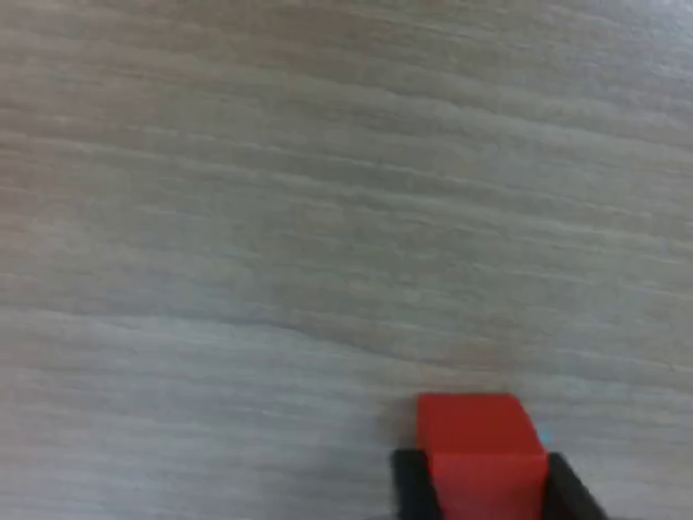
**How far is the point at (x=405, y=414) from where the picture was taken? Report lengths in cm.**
17

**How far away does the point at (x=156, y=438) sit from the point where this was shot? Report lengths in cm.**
17

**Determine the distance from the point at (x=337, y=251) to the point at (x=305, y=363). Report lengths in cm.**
3

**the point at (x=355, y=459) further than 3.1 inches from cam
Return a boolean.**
true

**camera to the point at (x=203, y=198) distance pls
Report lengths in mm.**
148

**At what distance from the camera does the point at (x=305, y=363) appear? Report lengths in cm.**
16

